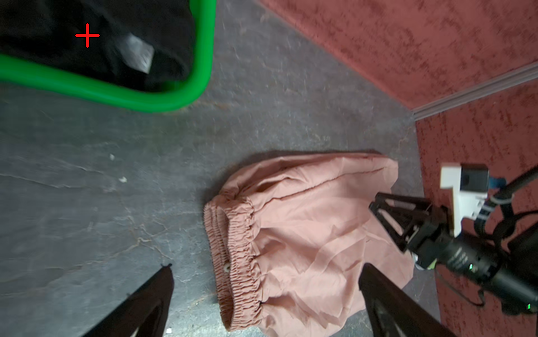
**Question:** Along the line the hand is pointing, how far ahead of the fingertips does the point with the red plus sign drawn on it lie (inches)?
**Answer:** ~5.8 inches

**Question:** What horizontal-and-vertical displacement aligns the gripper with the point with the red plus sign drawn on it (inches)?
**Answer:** Left by 6.5 inches, up by 4.4 inches

